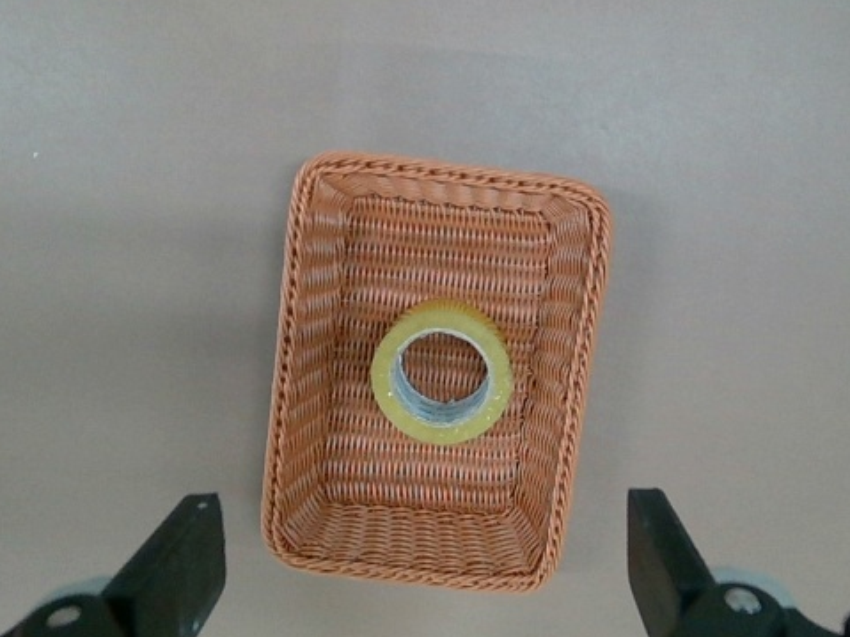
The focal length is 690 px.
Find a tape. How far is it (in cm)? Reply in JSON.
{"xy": [444, 423], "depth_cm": 55.4}
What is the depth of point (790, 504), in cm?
61.0
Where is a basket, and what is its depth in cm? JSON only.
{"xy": [389, 233], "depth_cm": 57.3}
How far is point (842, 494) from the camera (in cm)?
60.9
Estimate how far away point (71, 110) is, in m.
0.563
